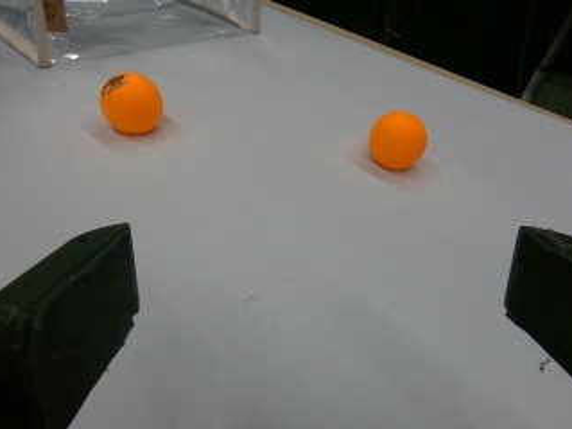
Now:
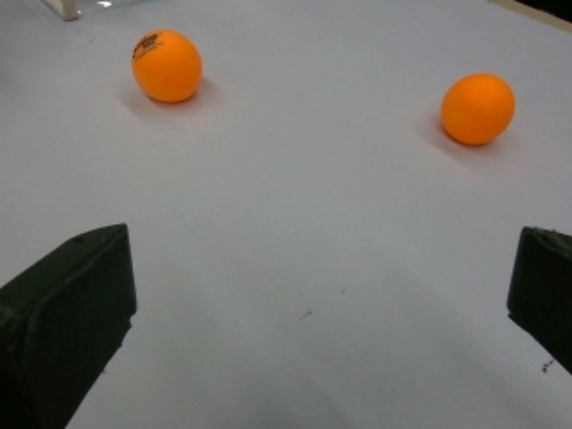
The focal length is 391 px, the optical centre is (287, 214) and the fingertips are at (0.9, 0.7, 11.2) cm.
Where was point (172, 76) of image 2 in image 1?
[136, 110]
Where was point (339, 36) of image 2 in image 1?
[284, 85]
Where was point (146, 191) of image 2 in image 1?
[110, 205]
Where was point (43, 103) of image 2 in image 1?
[15, 132]
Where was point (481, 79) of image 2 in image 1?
[399, 116]
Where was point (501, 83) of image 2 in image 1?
[415, 119]
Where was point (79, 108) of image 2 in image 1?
[49, 137]
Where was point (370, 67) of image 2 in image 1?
[309, 109]
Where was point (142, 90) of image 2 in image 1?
[108, 123]
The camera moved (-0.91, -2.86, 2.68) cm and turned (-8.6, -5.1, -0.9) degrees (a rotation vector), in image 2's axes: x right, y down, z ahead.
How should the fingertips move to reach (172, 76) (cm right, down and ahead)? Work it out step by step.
Match in image 1: (136, 110)
Lens distortion: small
Without the rotation = (136, 110) rotated by (8.6, 5.1, 0.9) degrees = (170, 46)
Disparity in y = 46 - 76 = -30 px
Pixels from centre = 46 - 214 = -168 px
Depth = (focal length * move down - pixels from centre * move ahead) / disparity = (391 * (-2.86) - (-168) * 2.68) / (-30) = (-1118.26 - (-450.24)) / (-30) = -668.02 / (-30) = 22.3 cm
Right of the camera = (x - centre x) * depth / focal length = (172 - 287) * 22.3 / 391 = -6.6 cm
Down from the camera = (y - centre y) * depth / focal length = (76 - 214) * 22.3 / 391 = -7.9 cm
Offset = (right, down, depth) - fingertips = (-6.6, -7.9, 22.3) - (0.9, 0.7, 11.2) = (-7.5, -8.6, 11.1) cm
Would closing now pinch that exact spot? no
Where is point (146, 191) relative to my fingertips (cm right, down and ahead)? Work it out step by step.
Match in image 1: (110, 205)
Lens distortion: small
Without the rotation = (110, 205) rotated by (8.6, 5.1, 0.9) degrees = (149, 144)
Disparity in y = 144 - 191 = -47 px
Pixels from centre = 144 - 214 = -70 px
Depth = (focal length * move down - pixels from centre * move ahead) / disparity = (391 * (-2.86) - (-70) * 2.68) / (-47) = (-1118.26 - (-187.6)) / (-47) = -930.66 / (-47) = 19.8 cm
Right of the camera = (x - centre x) * depth / focal length = (146 - 287) * 19.8 / 391 = -7.1 cm
Down from the camera = (y - centre y) * depth / focal length = (191 - 214) * 19.8 / 391 = -1.2 cm
Offset = (right, down, depth) - fingertips = (-7.1, -1.2, 19.8) - (0.9, 0.7, 11.2) = (-8.0, -1.9, 8.6) cm
Would closing now pinch that exact spot? no
